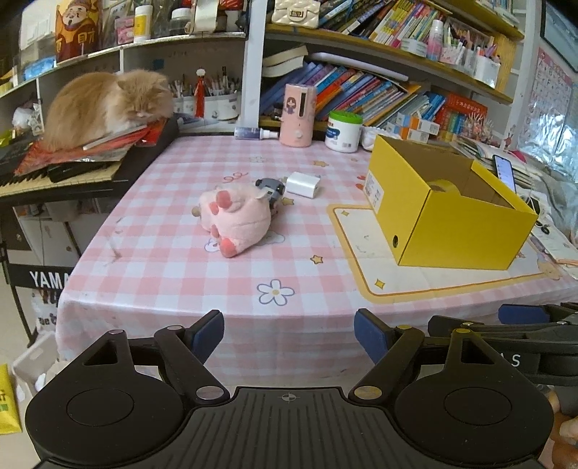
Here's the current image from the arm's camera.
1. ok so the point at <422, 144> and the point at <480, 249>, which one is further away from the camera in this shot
The point at <422, 144>.
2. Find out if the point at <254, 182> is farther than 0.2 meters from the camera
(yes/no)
Yes.
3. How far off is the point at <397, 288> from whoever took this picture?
0.317 meters.
